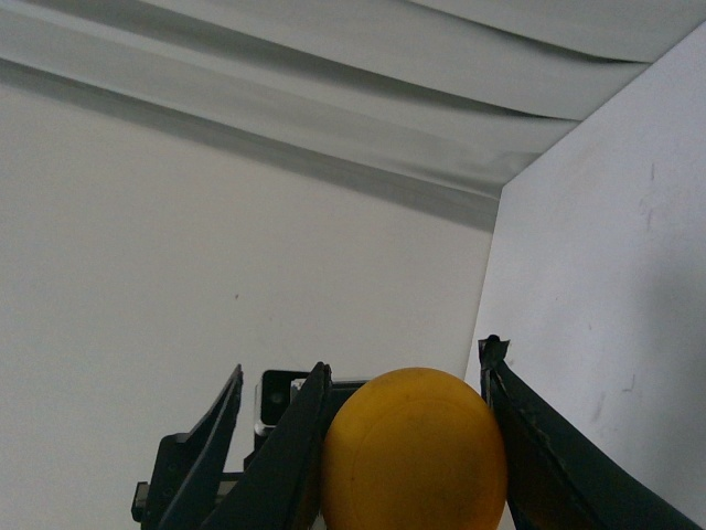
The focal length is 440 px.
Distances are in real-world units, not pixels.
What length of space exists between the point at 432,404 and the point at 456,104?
577 millimetres

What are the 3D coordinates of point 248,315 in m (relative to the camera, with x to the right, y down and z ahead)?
(-0.191, 0.081, 0.799)

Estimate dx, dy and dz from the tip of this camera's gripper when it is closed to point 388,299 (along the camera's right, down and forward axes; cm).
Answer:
(5.7, 3.2, 71.8)

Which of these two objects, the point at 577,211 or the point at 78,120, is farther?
the point at 78,120

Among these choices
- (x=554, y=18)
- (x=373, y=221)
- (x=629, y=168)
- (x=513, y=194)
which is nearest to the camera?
(x=554, y=18)

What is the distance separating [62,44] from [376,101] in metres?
0.475

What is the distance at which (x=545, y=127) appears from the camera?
2.006 feet

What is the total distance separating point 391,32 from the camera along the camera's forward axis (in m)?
0.469

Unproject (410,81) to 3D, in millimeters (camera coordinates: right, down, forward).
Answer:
(71, -236, 545)

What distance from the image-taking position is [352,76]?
0.563m

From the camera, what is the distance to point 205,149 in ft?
2.692

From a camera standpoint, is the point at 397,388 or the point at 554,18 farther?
the point at 554,18

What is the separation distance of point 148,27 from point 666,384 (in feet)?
2.238

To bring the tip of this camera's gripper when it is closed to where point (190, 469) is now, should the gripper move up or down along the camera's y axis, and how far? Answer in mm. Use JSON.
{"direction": "down", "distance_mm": 71}

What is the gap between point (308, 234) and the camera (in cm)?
82.1

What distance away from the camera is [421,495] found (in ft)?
0.246

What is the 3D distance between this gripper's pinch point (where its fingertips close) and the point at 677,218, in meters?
0.398

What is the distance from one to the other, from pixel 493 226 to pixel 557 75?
1.236ft

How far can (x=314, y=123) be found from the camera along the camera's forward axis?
2.355 ft

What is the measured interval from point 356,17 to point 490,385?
46.4 centimetres

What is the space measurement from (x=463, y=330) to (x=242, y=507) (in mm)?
791

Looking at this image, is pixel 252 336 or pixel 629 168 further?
pixel 252 336

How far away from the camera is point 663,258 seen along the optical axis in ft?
1.264

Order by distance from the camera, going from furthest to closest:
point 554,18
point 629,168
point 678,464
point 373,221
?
point 373,221
point 629,168
point 554,18
point 678,464

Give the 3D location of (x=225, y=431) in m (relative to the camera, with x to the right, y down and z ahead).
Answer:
(-0.063, 0.079, 0.214)

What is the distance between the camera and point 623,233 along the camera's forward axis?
448mm

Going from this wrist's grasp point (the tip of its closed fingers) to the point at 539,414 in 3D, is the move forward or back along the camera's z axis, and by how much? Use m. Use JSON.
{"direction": "back", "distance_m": 0.022}
